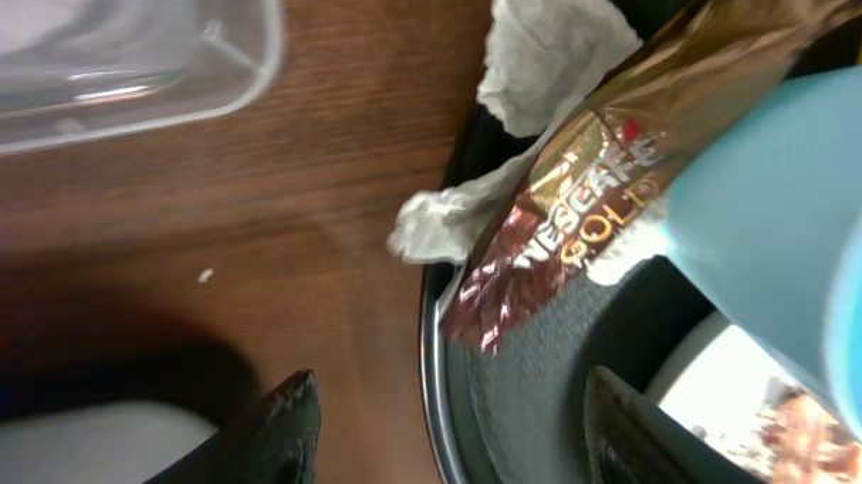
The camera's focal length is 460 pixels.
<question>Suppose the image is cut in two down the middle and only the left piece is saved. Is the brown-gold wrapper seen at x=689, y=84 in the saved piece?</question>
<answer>No</answer>
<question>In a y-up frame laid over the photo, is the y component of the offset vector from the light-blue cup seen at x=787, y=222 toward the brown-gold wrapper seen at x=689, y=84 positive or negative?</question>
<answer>Positive</answer>
